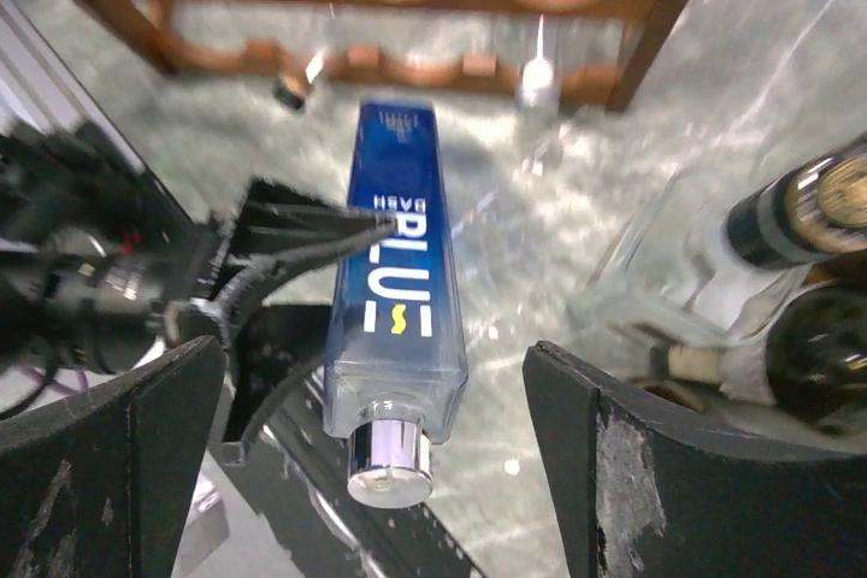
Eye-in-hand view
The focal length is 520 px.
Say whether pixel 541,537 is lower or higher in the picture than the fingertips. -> Pixel 541,537 is lower in the picture.
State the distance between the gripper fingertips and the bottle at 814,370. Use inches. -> That's about 7.3 in.
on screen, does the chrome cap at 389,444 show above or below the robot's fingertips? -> The chrome cap at 389,444 appears below the robot's fingertips in the 2D image.
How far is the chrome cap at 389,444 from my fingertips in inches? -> approx 2.7 in
